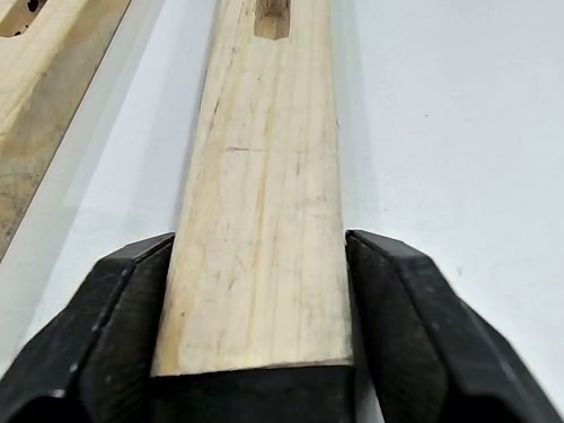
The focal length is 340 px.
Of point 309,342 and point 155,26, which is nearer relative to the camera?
point 309,342

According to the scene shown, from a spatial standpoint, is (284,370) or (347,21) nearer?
(284,370)

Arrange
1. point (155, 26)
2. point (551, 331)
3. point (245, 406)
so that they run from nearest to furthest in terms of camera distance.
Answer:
1. point (245, 406)
2. point (551, 331)
3. point (155, 26)

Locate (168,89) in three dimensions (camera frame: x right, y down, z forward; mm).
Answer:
(-41, -44, 125)

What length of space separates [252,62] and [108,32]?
68 mm

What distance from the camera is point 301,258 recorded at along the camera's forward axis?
77mm

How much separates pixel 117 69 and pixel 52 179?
51 mm

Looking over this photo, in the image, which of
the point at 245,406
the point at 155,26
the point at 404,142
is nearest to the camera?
the point at 245,406

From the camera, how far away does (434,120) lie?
4.63 inches

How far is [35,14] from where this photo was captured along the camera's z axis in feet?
0.392

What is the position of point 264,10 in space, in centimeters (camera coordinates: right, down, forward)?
(-0.6, -7.3, 12.7)

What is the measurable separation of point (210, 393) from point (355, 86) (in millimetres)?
109

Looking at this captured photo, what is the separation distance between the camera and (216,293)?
7.2cm

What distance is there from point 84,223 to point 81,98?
0.167 feet

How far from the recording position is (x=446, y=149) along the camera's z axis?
0.369 ft

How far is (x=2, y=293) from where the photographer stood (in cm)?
8.8

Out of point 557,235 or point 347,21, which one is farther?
point 347,21

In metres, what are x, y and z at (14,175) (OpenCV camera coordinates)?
(-0.074, -0.010, 0.092)

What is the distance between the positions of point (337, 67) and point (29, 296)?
0.408 ft

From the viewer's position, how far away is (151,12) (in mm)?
145

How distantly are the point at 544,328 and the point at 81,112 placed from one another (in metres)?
0.154

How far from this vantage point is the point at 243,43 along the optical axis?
11.2 centimetres

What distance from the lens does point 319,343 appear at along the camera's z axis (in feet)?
0.223
